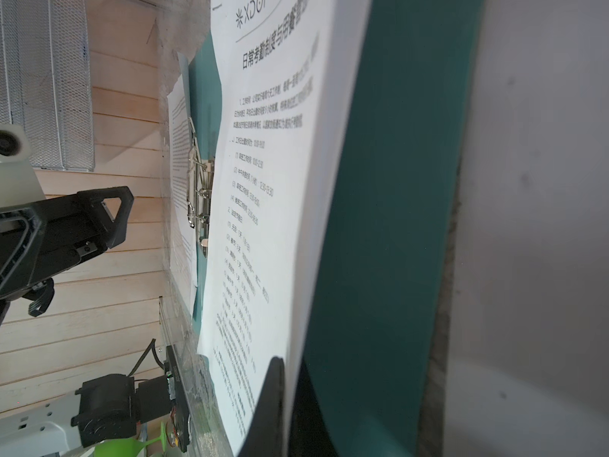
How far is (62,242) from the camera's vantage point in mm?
237

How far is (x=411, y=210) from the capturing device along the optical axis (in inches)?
3.03

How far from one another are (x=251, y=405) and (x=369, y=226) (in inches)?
5.01

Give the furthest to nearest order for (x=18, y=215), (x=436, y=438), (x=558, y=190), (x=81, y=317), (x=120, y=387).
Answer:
(x=81, y=317)
(x=120, y=387)
(x=18, y=215)
(x=436, y=438)
(x=558, y=190)

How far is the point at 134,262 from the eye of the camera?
0.67m

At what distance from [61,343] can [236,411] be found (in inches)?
29.16

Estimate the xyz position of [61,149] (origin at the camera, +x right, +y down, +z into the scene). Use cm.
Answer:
(-48.7, -14.8, 46.2)

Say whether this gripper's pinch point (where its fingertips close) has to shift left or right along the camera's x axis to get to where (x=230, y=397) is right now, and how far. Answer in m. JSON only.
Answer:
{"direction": "left", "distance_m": 0.043}

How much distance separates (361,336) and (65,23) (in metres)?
0.70

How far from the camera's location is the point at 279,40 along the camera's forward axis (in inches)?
4.33

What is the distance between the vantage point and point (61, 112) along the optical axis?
454 mm

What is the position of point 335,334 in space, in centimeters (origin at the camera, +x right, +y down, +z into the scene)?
(1.2, 4.0, 10.6)

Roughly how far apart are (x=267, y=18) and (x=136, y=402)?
0.54m

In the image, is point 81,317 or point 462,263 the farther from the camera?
point 81,317

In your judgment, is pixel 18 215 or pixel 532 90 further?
pixel 18 215

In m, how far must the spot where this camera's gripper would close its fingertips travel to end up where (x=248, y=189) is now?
0.09

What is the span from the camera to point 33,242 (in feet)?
0.57

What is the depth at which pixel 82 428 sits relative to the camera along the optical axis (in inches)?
13.77

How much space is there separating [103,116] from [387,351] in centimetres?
76.7

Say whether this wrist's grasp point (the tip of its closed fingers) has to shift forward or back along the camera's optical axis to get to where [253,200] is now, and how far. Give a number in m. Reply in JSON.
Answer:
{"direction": "forward", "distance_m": 0.046}

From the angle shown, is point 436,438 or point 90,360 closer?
point 436,438

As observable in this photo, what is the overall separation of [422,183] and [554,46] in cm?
3.3

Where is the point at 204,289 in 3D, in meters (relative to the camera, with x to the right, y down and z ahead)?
(-0.105, 0.059, 0.256)

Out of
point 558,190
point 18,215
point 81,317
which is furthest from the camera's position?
point 81,317

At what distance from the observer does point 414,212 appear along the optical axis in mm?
76

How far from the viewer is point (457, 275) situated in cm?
7.0

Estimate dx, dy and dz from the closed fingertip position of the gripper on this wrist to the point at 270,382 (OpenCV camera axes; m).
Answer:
(0.000, -0.005, -0.016)
